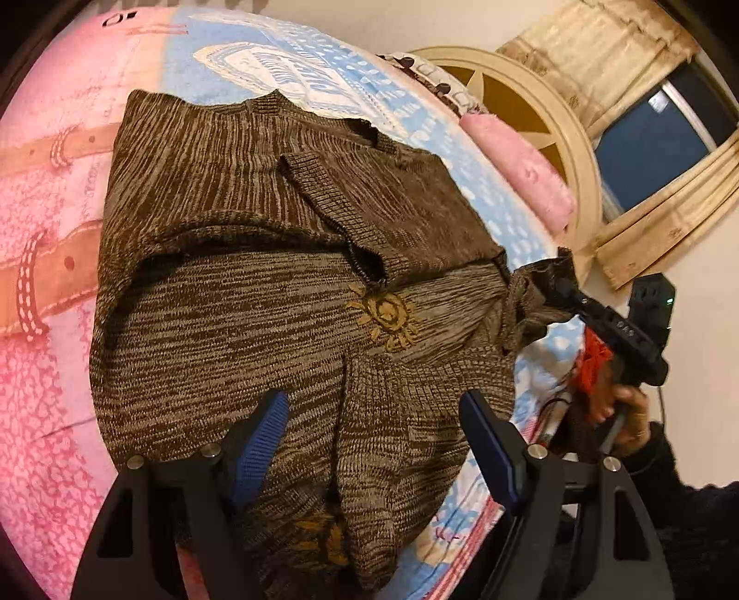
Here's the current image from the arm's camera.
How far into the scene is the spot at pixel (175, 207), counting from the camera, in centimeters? 10.9 cm
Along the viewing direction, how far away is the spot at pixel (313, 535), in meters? 0.093 m
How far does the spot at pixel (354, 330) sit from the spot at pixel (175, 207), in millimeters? 118 mm
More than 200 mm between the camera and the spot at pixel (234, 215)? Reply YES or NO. NO
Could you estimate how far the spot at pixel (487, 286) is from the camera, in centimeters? 28.2 cm
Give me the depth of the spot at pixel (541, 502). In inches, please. 1.8 in
